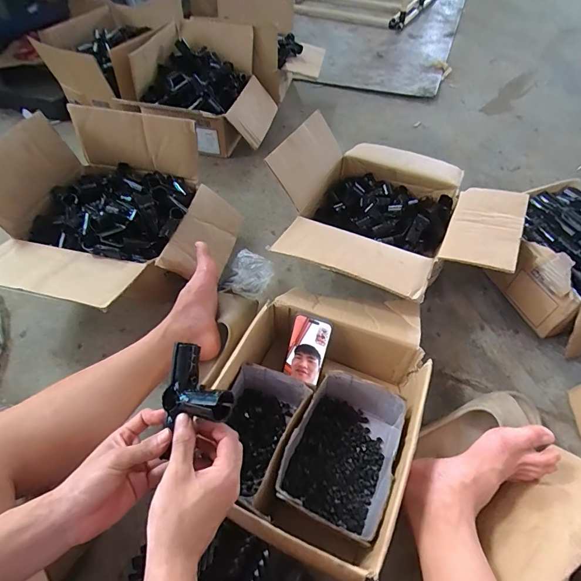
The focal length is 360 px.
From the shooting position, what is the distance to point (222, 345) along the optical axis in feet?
2.23

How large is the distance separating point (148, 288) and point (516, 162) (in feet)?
3.88

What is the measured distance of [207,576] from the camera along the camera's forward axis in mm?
460

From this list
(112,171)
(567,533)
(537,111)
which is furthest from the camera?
(537,111)

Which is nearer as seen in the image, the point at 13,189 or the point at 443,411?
the point at 443,411

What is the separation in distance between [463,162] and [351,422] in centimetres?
96.7

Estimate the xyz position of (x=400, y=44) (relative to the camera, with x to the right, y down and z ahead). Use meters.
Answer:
(0.546, -1.219, 1.770)

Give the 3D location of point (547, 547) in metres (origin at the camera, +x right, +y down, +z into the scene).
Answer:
(0.318, 0.318, 0.442)

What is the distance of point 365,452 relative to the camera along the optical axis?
0.60 meters

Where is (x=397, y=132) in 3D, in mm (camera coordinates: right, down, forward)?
(385, -568, 1280)

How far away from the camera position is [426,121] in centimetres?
130.3

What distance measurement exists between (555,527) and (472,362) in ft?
1.03

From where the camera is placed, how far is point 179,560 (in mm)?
304

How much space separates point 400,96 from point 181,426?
1476mm

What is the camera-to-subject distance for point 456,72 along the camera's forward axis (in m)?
1.55

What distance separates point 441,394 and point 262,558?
0.42 meters

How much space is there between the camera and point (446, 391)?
68.6 cm

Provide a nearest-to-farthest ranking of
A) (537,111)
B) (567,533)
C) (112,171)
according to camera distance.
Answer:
(567,533), (112,171), (537,111)

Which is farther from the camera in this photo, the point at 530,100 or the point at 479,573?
the point at 530,100

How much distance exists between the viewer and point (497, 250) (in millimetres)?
680

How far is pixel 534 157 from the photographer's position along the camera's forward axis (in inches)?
46.54

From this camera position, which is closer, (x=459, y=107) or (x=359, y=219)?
(x=359, y=219)

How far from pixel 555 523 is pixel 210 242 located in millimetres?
745
